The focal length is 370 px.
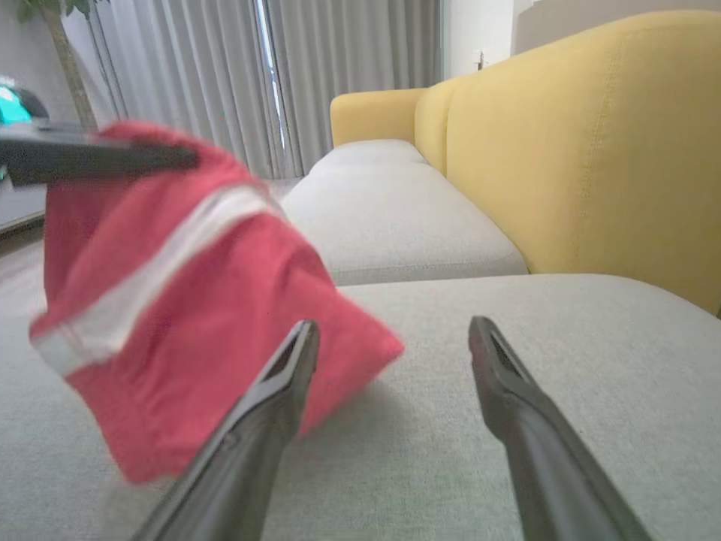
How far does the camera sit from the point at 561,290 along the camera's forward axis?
40.6 cm

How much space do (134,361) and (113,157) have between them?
0.10 metres

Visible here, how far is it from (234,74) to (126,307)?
150.67 inches

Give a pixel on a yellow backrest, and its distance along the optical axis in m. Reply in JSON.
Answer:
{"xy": [612, 135], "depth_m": 0.488}

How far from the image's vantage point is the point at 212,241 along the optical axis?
192 millimetres

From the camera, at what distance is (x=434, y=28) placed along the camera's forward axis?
10.715 ft

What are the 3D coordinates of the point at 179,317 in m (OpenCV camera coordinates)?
(-0.090, 0.024, 0.189)

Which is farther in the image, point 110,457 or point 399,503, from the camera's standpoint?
point 110,457

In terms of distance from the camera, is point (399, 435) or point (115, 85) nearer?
point (399, 435)

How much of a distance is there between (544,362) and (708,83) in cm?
46.6

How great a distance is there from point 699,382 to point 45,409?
0.49 m

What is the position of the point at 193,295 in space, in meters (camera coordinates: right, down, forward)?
(-0.084, 0.013, 0.191)

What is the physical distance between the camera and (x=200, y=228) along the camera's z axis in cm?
19.5

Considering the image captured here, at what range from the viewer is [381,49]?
333.6 cm

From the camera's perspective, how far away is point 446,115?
5.108 ft

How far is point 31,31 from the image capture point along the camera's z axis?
9.089ft

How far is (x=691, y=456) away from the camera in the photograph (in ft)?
0.63

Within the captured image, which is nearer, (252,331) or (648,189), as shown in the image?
(252,331)
